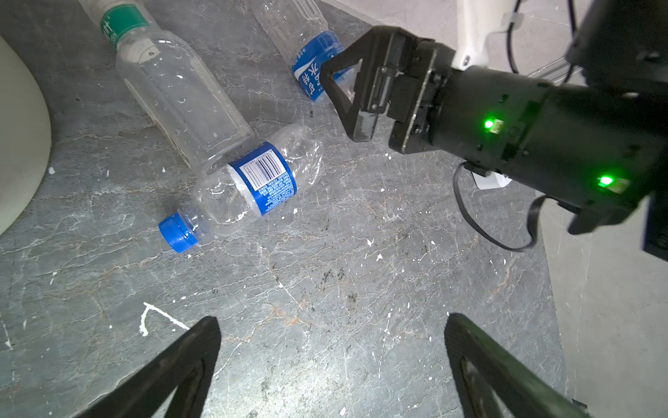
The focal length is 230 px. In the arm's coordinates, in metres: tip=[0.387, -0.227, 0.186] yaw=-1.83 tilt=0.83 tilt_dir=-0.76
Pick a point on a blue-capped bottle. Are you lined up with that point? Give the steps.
Blue-capped bottle: pixel (249, 186)
Going straight down, the gripper lands at: (254, 289)
Gap right in the image ≈ -0.020 m
Gap up in the image ≈ 0.085 m
Image right, in the arm's axes = (cos(yaw), sin(yaw)) = (cos(-1.83), sin(-1.83)) = (-0.256, -0.967)
Image up, in the arm's axes = (-sin(yaw), cos(yaw)) = (0.967, -0.256)
Move = gap right × image right + gap up × image up = -0.020 × (-0.256, -0.967) + 0.085 × (0.967, -0.256) = (0.087, -0.002) m
Goal = tip + move = (0.387, -0.227) + (0.087, -0.002) = (0.474, -0.229) m
Length of the move = √(0.087² + (-0.002)²) = 0.087 m
Lined up (within 0.02 m)? 0.087 ≥ 0.02, so no
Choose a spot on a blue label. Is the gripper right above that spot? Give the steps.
Blue label: pixel (263, 169)
Going straight down, the gripper lands at: (254, 289)
Gap right in the image ≈ -0.010 m, ignoring height (the point only appears right of the landing spot because of the viewpoint)
Gap up in the image ≈ 0.101 m
Image right, in the arm's axes = (cos(yaw), sin(yaw)) = (cos(-1.83), sin(-1.83)) = (-0.256, -0.967)
Image up, in the arm's axes = (-sin(yaw), cos(yaw)) = (0.967, -0.256)
Move = gap right × image right + gap up × image up = -0.010 × (-0.256, -0.967) + 0.101 × (0.967, -0.256) = (0.100, -0.016) m
Goal = tip + move = (0.387, -0.227) + (0.100, -0.016) = (0.487, -0.243) m
Length of the move = √(0.100² + (-0.016)²) = 0.101 m
Lined up (within 0.02 m)? 0.101 ≥ 0.02, so no
